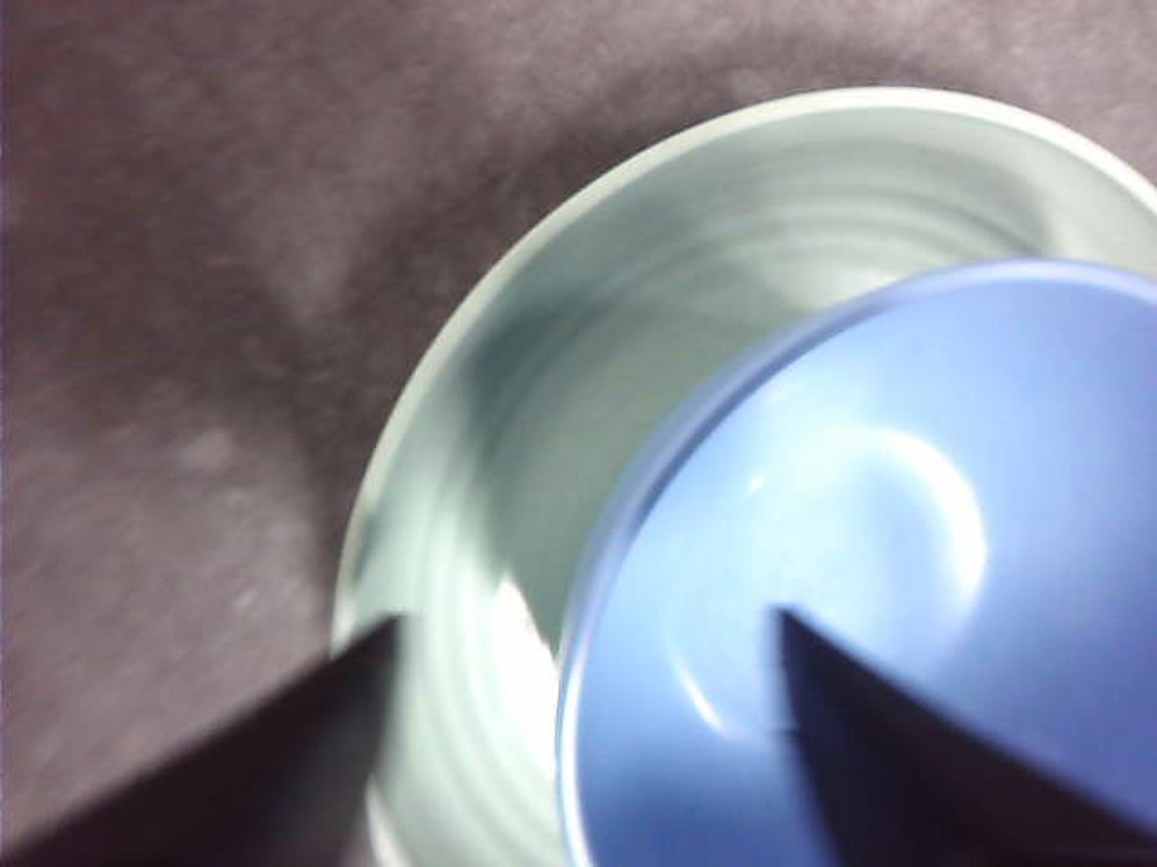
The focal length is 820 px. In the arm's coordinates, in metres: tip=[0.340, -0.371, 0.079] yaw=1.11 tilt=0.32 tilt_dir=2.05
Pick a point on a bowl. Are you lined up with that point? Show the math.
Bowl: pixel (789, 206)
Where the gripper would land: (598, 631)
Gap right in the image ≈ 0.044 m
Gap up in the image ≈ 0.070 m
Image right, in the arm's axes = (cos(yaw), sin(yaw)) = (cos(1.11), sin(1.11)) = (0.445, 0.896)
Image up, in the arm's axes = (-sin(yaw), cos(yaw)) = (-0.896, 0.445)
Move = gap right * image right + gap up * image up = 0.044 * (0.445, 0.896) + 0.070 * (-0.896, 0.445) = (-0.043, 0.071) m
Goal = tip + move = (0.340, -0.371) + (-0.043, 0.071) = (0.297, -0.300) m
Length of the move = sqrt((-0.043)^2 + 0.071^2) = 0.083 m
Lined up (within 0.02 m)? 0.083 >= 0.02, so no
